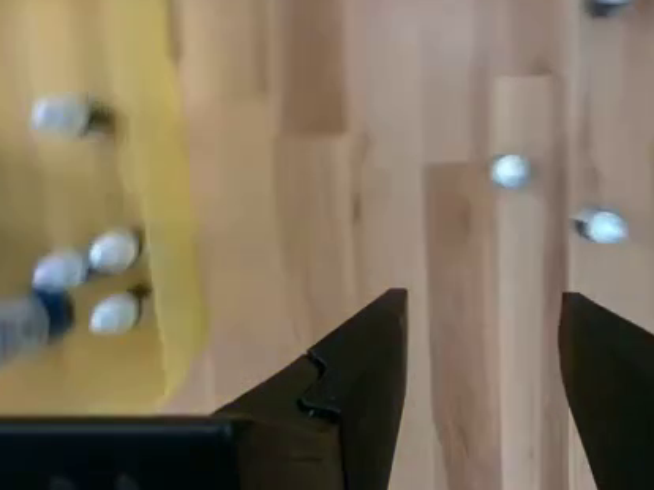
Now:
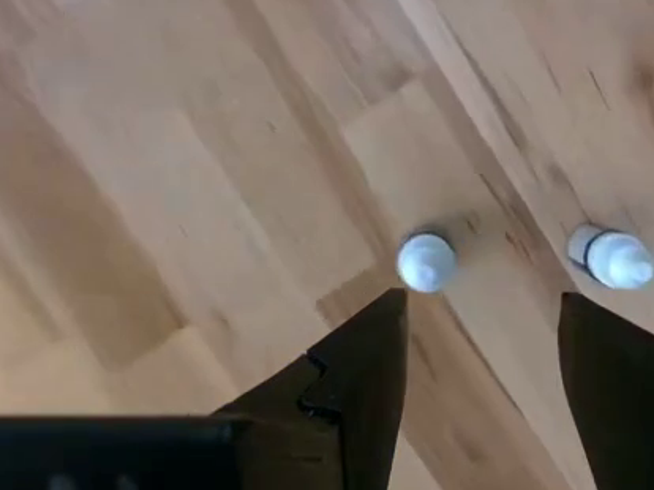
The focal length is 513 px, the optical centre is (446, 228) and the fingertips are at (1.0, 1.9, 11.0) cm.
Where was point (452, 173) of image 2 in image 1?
[540, 138]
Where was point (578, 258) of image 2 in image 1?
[583, 220]
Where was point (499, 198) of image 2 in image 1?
[557, 167]
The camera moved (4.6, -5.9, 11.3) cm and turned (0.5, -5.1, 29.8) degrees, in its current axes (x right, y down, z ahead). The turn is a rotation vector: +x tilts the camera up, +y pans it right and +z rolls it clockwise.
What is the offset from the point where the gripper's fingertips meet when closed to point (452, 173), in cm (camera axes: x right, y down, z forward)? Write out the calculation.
Same point in image 1: (540, 138)
Lens distortion: small
With the camera's turn undone = (540, 138) rotated by (-0.5, 5.1, -29.8) degrees = (528, 94)
Parallax in y = 94 − 173 = -79 px
Pixels from centre = 94 − 228 = -134 px
Depth = (focal length × move down − pixels from centre × move ahead) / parallax = (513 × (-5.9) − (-134) × 11.3) / (-79) = (-3026.7 − (-1514.2)) / (-79) = -1512.5 / (-79) = 19.1 cm
Right of the camera = (x − centre x) × depth / focal length = (452 − 446) × 19.1 / 513 = 0.2 cm
Down from the camera = (y − centre y) × depth / focal length = (173 − 228) × 19.1 / 513 = -2.0 cm
Offset = (right, down, depth) − fingertips = (0.2, -2.0, 19.1) − (1.0, 1.9, 11.0) = (-0.8, -3.9, 8.1) cm
Would the fingertips close on that exact spot? no
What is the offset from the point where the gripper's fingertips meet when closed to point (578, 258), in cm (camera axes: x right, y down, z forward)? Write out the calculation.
Same point in image 1: (583, 220)
Lens distortion: small
With the camera's turn undone = (583, 220) rotated by (-0.5, 5.1, -29.8) degrees = (609, 144)
Parallax in y = 144 − 258 = -114 px
Pixels from centre = 144 − 228 = -84 px
Depth = (focal length × move down − pixels from centre × move ahead) / parallax = (513 × (-5.9) − (-84) × 11.3) / (-114) = (-3026.7 − (-949.2)) / (-114) = -2077.5 / (-114) = 18.2 cm
Right of the camera = (x − centre x) × depth / focal length = (578 − 446) × 18.2 / 513 = 4.7 cm
Down from the camera = (y − centre y) × depth / focal length = (258 − 228) × 18.2 / 513 = 1.1 cm
Offset = (right, down, depth) − fingertips = (4.7, 1.1, 18.2) − (1.0, 1.9, 11.0) = (3.7, -0.8, 7.2) cm
Would the fingertips close on that exact spot? no
